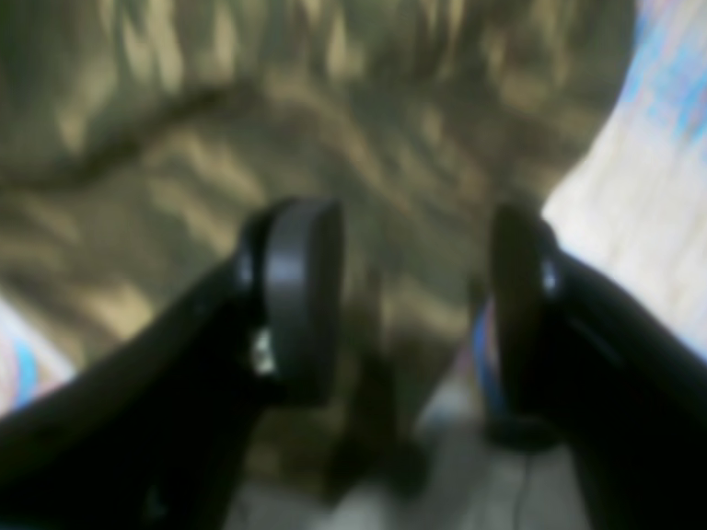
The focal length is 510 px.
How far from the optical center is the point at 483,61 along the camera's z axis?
253mm

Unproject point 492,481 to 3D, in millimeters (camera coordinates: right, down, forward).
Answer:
(55, 84, 192)

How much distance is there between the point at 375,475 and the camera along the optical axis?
190mm

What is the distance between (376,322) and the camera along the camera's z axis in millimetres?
206

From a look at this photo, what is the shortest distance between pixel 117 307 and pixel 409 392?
115 mm

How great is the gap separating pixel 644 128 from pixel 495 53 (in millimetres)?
88

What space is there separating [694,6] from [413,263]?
249 mm

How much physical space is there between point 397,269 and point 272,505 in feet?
0.330

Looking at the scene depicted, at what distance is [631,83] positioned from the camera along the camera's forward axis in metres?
0.257

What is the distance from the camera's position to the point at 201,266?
0.207 m

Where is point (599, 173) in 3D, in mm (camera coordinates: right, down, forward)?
(122, -45, 238)

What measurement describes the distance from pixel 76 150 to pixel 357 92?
0.401ft

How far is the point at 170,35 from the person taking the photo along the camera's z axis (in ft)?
0.791

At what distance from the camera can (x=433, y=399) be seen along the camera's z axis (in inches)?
7.84

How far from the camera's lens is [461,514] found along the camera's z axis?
7.42 inches

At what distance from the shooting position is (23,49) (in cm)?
23.1

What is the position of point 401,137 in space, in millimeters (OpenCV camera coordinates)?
(23, -60, 234)

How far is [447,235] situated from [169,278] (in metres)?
0.115
